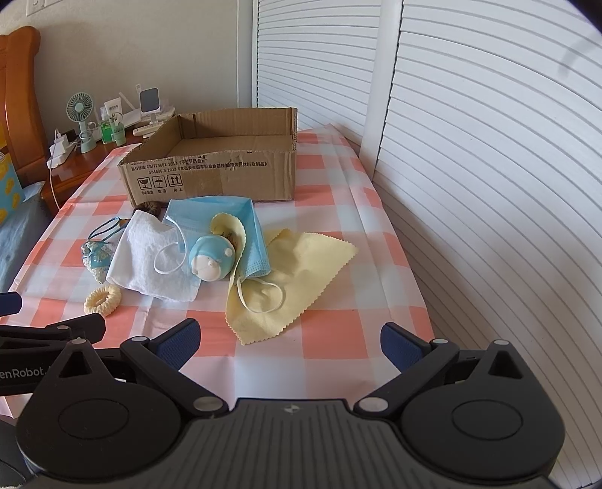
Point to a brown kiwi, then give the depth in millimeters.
This image doesn't seem to have a brown kiwi in it.
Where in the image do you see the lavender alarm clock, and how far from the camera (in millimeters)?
There isn't a lavender alarm clock in this view.
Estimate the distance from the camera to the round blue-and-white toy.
260 millimeters
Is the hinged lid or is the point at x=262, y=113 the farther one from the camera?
No hinged lid in view, so I can't say.
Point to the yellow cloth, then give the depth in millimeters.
x=297, y=278, 279 millimeters
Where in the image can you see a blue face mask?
x=234, y=211
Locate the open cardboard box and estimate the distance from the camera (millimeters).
x=211, y=180, 354 millimeters
